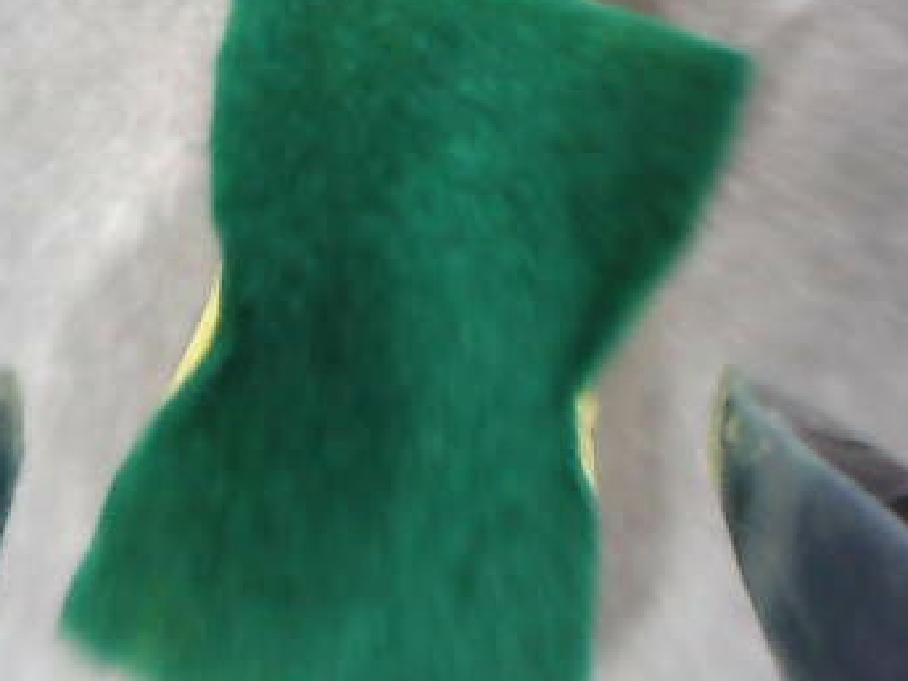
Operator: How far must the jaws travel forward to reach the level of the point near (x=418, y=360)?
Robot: 0.6 in.
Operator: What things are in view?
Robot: A green object with yellow edges, a pale greyish surface, and two dark gripper fingertips.
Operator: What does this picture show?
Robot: A blurry close-up shows a green sponge-like object with a pinched-in middle and bits of yellow at its sides, on a pale surface between dark gripper fingertips.
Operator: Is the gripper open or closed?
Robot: The gripper is open.
